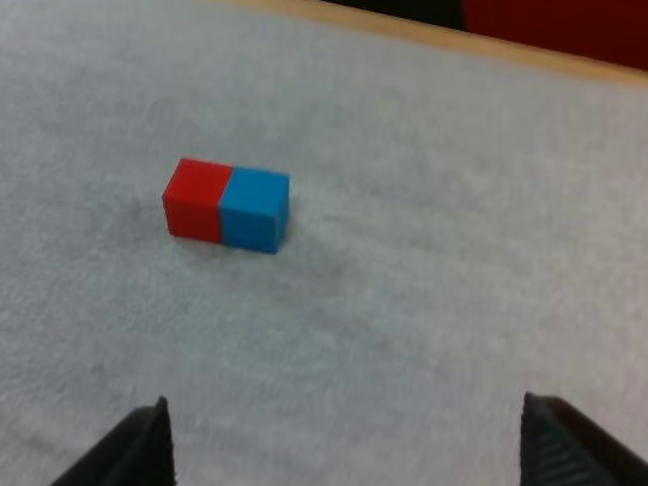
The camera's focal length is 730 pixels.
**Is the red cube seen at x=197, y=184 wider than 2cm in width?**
yes

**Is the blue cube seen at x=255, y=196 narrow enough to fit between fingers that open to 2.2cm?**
no

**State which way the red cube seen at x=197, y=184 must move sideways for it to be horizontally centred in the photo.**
right

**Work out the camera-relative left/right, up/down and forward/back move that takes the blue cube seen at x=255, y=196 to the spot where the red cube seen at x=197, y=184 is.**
4.1cm left, then 0.9cm up, then 0.6cm forward

